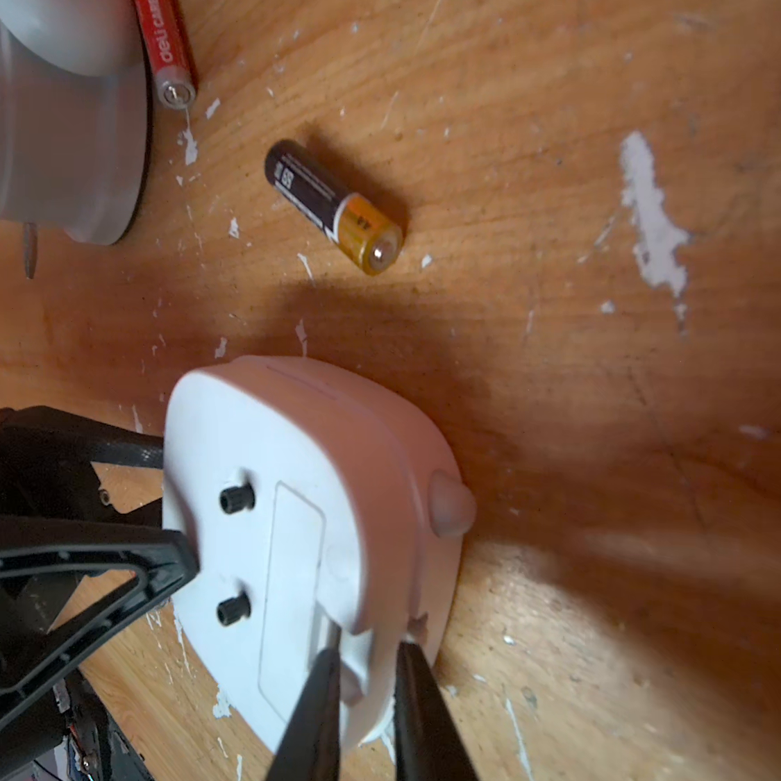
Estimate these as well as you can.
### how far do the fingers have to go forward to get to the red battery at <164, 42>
0.148 metres

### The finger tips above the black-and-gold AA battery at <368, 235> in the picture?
no

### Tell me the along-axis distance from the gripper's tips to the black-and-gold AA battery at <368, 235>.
0.057 metres

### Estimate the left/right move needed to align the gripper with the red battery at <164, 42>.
left by 0.078 metres

